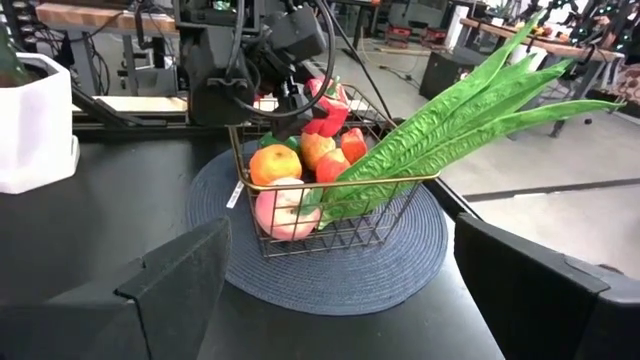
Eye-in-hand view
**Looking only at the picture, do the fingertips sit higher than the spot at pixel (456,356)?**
Yes

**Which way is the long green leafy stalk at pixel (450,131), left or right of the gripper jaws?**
Right

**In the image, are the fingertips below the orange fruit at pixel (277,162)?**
Yes

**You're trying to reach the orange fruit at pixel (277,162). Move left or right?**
Left

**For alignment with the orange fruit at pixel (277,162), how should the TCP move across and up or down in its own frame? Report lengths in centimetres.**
Left 6.5 cm / down 7.9 cm

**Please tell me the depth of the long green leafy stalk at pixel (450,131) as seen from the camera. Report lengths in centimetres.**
Roughly 30.5 cm

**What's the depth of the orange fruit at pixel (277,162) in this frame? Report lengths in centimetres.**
Roughly 43.4 cm

